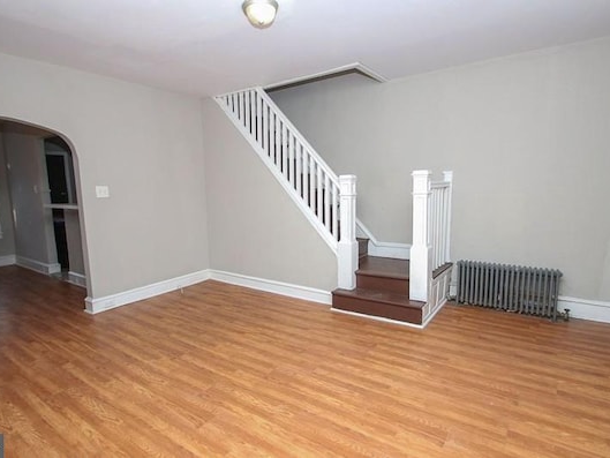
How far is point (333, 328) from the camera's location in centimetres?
336

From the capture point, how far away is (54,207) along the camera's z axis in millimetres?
4834

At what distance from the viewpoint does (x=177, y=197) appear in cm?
466

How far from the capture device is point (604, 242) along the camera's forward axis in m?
3.32

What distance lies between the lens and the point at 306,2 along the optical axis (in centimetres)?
233

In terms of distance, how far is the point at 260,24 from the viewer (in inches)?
90.7

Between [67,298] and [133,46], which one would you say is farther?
[67,298]

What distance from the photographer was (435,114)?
4061mm

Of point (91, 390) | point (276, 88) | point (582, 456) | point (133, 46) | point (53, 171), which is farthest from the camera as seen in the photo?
point (53, 171)

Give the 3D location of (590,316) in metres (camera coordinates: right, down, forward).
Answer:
(2.81, 0.86, 3.43)

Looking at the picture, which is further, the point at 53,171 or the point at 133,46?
the point at 53,171

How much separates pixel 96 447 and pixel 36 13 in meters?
2.81

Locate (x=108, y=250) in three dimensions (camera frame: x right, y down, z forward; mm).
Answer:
(-2271, 253, 3928)

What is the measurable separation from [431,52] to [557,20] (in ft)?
3.22

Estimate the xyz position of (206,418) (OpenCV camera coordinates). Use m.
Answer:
(-0.60, 1.15, 2.08)

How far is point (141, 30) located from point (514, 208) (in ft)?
12.8

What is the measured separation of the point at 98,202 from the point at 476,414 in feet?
13.2

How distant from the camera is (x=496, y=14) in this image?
261cm

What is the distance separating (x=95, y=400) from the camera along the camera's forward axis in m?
2.25

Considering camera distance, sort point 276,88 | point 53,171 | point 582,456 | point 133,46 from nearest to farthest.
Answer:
point 582,456, point 133,46, point 276,88, point 53,171

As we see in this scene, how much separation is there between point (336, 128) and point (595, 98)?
2.79 m

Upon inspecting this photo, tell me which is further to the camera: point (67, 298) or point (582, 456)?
point (67, 298)

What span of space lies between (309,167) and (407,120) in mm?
1346
